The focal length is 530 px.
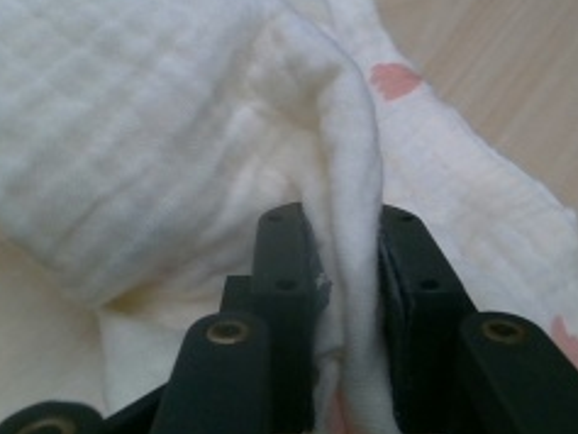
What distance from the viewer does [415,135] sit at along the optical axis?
15.0 centimetres

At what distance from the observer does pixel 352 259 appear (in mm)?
95

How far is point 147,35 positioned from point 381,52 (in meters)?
0.09

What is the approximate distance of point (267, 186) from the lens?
0.11 m

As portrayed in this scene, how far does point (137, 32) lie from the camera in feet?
0.31

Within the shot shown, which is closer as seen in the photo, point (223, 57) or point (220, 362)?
point (220, 362)

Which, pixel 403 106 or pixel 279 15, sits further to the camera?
pixel 403 106

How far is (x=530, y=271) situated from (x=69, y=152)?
105 millimetres

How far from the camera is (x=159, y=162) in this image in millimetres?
93

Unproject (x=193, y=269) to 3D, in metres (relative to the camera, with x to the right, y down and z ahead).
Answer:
(-0.018, 0.010, 0.100)

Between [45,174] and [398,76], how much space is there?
0.371 feet

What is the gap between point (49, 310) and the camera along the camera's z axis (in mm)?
115

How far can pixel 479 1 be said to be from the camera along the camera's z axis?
0.638ft

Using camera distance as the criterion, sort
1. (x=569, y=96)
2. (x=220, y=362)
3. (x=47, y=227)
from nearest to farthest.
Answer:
(x=220, y=362), (x=47, y=227), (x=569, y=96)

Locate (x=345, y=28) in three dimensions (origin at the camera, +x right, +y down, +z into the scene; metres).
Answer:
(0.018, -0.061, 0.171)

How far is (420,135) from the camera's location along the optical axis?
15.0cm

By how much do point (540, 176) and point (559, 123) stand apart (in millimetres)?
26
